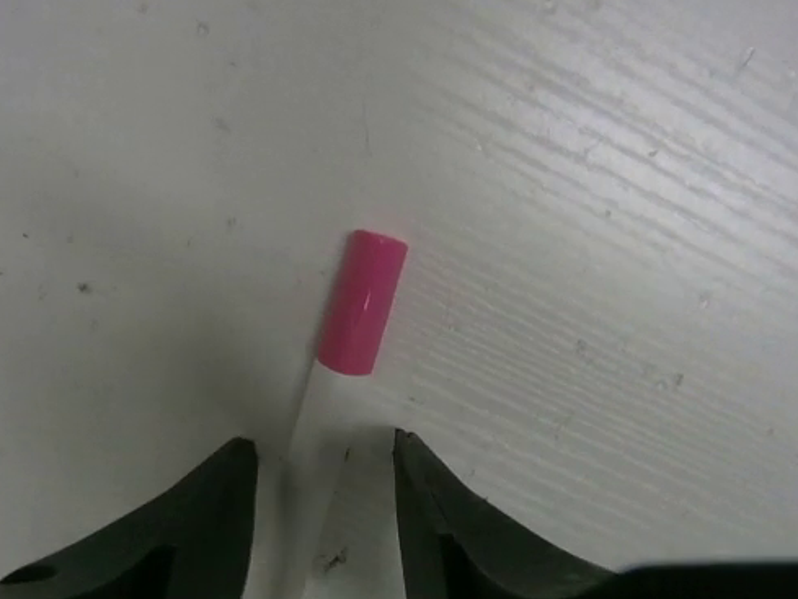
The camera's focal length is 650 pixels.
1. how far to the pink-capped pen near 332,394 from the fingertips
About 0.013 m
